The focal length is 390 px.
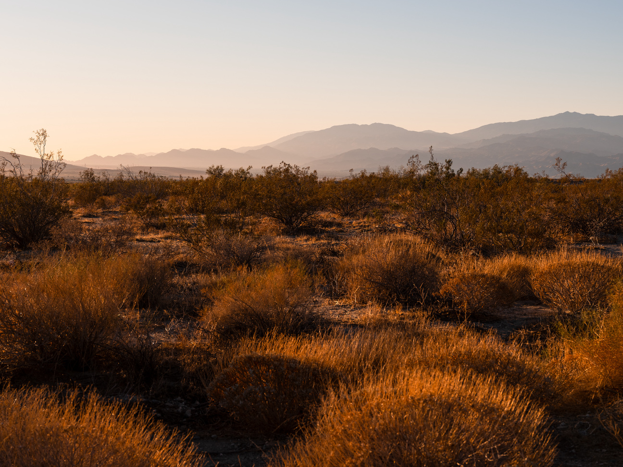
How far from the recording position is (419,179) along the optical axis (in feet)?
46.5

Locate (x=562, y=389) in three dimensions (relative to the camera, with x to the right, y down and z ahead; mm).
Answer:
(2346, 1464, 3666)

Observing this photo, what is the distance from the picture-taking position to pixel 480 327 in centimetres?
618

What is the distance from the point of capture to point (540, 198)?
10.8 m

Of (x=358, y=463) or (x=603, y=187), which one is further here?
(x=603, y=187)

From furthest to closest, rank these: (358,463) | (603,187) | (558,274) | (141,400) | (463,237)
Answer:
(603,187) → (463,237) → (558,274) → (141,400) → (358,463)

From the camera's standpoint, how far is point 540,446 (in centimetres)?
255

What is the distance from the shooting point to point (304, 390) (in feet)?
11.5

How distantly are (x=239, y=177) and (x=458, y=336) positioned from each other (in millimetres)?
21204

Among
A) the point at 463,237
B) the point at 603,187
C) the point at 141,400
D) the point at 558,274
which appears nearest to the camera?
the point at 141,400

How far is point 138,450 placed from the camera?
2127 mm

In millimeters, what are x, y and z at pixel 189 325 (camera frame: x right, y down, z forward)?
(-1836, 1374, 5879)

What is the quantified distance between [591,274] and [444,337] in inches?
137

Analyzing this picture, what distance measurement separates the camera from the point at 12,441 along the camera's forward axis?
6.68 feet

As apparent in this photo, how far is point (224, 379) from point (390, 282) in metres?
4.30

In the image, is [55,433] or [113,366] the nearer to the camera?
[55,433]

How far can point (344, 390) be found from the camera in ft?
10.2

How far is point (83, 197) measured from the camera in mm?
22906

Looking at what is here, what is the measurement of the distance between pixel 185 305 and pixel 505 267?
6218 mm

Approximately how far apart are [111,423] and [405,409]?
199 centimetres

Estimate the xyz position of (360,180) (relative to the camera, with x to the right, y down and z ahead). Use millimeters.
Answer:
(2738, -2925, 21766)

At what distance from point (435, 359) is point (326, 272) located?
5.41 meters

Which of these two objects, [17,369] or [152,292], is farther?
[152,292]
